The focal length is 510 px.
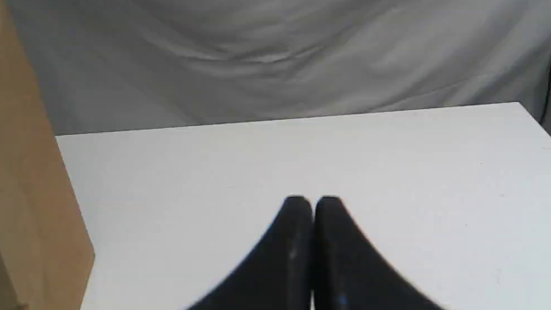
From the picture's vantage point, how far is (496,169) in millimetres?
549

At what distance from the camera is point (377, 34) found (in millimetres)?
1034

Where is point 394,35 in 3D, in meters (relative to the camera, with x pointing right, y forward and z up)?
(0.251, 1.045, 0.253)

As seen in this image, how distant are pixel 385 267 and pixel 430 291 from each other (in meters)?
0.350

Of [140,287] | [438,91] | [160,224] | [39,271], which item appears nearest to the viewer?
[39,271]

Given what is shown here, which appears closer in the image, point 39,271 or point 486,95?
point 39,271

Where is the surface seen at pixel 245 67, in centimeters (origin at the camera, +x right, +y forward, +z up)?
(-6.1, 100.4, 17.5)

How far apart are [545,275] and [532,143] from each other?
0.234 m

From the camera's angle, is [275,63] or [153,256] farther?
[275,63]

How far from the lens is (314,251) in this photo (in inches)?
3.93

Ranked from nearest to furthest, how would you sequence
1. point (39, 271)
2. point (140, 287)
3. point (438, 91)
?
point (39, 271) → point (140, 287) → point (438, 91)

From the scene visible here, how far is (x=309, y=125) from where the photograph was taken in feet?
2.312

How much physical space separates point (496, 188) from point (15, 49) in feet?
1.481

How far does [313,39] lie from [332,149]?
426 millimetres

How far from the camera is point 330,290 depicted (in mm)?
78

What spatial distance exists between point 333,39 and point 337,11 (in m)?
0.063

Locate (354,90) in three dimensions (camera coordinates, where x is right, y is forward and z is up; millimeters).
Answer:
(170, 1078, 140)

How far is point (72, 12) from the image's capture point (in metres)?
0.910

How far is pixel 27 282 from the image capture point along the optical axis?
0.357 metres

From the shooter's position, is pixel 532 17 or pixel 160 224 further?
pixel 532 17

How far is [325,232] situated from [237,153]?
55.8 centimetres

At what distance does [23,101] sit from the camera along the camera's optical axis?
37.8 centimetres

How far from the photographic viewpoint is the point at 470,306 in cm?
38.8
